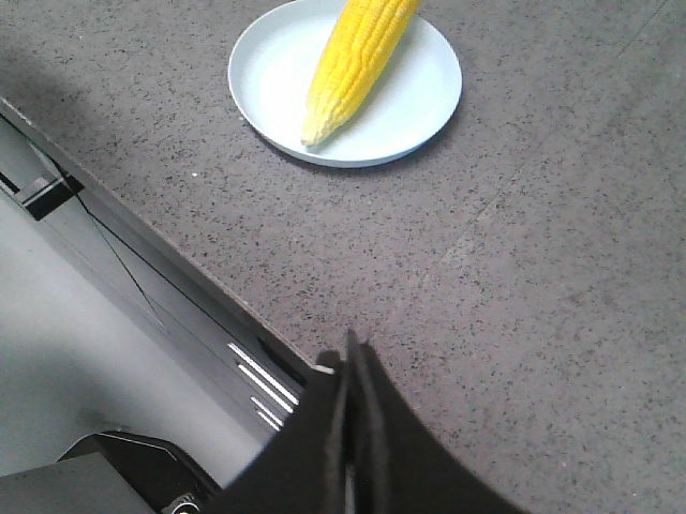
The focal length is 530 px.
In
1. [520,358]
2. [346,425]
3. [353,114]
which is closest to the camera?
[346,425]

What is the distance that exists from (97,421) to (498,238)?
953mm

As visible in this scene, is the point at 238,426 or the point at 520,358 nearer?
the point at 520,358

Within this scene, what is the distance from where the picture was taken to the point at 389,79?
0.446m

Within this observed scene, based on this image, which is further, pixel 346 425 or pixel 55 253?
pixel 55 253

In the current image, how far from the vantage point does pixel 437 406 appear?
1.031ft

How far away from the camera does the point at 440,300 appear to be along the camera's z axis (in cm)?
34.8

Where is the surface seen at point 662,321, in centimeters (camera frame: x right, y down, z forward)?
(21.1, 5.0, 34.7)

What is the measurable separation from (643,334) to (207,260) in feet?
0.946

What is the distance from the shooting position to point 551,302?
35.1 cm

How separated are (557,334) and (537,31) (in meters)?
0.296

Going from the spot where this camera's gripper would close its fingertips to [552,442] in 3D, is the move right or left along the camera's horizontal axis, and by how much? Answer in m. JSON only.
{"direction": "right", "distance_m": 0.120}

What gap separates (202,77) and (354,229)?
0.190 metres

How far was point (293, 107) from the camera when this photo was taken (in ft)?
1.389

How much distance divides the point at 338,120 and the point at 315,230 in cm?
8.8

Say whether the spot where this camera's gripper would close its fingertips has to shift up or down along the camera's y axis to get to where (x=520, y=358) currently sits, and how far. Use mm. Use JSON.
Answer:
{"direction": "down", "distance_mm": 39}

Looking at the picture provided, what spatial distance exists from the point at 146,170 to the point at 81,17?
0.608 feet

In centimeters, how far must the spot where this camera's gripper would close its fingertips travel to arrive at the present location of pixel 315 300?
22.9

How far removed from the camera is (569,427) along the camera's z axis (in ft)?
1.021

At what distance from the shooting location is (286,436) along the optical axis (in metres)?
0.079

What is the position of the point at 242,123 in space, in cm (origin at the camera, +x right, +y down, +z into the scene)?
(-7.6, -9.5, 41.7)

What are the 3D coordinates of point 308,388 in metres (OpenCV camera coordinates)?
(-0.006, 0.026, 0.095)

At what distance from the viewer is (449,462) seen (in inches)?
2.85

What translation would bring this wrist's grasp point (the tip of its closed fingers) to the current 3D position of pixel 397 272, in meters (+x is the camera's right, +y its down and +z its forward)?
(0.036, -0.013, 0.241)

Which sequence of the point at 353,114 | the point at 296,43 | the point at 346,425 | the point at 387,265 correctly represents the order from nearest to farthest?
the point at 346,425
the point at 387,265
the point at 353,114
the point at 296,43

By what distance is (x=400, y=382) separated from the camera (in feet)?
1.051

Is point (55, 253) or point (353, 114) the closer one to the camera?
point (353, 114)
